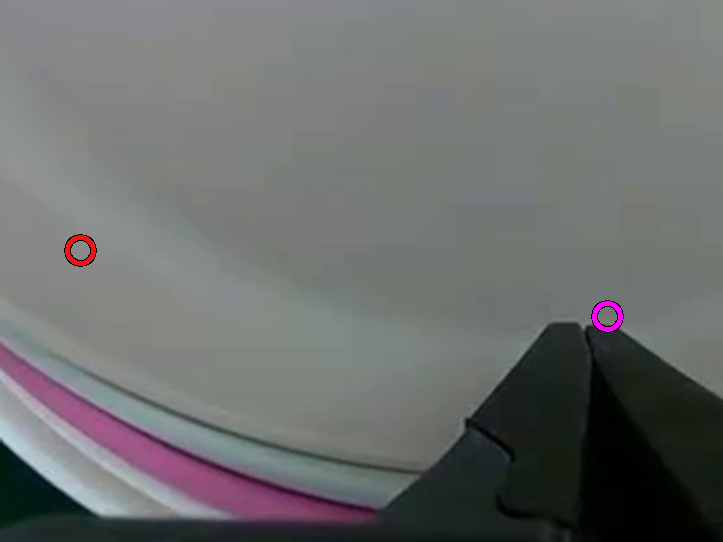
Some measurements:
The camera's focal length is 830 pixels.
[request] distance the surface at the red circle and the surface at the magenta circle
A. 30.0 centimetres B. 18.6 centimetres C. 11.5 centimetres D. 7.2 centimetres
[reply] D.
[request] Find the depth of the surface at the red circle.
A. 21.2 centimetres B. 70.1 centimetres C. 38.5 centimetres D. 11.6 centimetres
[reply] D.
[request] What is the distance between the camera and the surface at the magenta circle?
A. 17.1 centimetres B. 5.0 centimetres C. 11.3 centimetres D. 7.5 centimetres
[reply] C.
